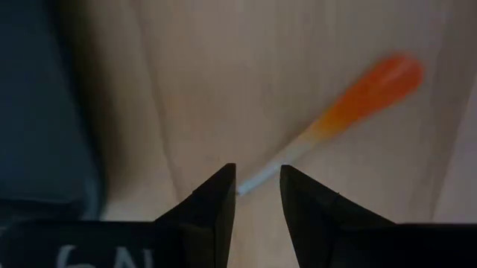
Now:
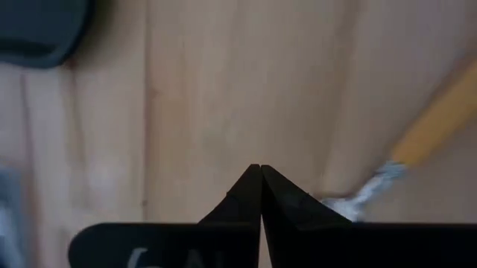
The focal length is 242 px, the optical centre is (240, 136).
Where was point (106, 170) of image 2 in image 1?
out of view
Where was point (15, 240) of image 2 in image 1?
out of view
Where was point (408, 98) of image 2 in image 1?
out of view
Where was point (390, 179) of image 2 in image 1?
out of view
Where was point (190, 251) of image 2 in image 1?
on the gripper
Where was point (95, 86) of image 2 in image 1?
hidden
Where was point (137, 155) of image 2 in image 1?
out of view
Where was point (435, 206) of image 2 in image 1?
out of view
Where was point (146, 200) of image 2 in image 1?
out of view
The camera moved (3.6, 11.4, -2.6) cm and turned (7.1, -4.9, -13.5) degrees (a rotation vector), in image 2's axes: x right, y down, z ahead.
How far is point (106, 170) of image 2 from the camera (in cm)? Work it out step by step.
Match in image 1: out of view, so can't triangulate
Depth by eye ≈ 20.6 cm
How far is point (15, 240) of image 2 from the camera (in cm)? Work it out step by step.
Match in image 1: out of view, so can't triangulate
Depth by eye ≈ 27.1 cm
